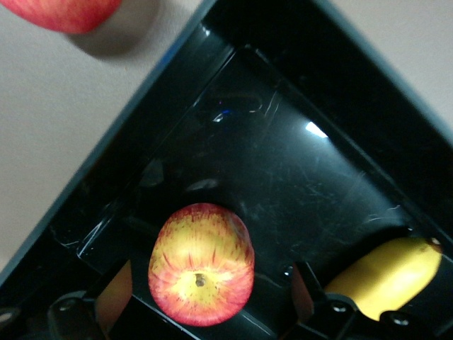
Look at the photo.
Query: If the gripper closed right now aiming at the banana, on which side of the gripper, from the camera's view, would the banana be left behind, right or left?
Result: right
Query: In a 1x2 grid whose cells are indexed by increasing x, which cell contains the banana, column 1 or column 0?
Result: column 1
